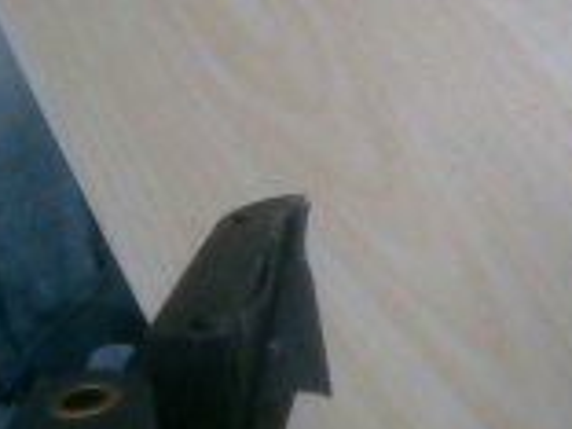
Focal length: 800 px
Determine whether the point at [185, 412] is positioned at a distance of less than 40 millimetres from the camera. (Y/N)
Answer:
N
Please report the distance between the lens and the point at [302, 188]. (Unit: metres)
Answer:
0.192 metres
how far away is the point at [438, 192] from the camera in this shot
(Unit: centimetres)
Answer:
17.9 centimetres
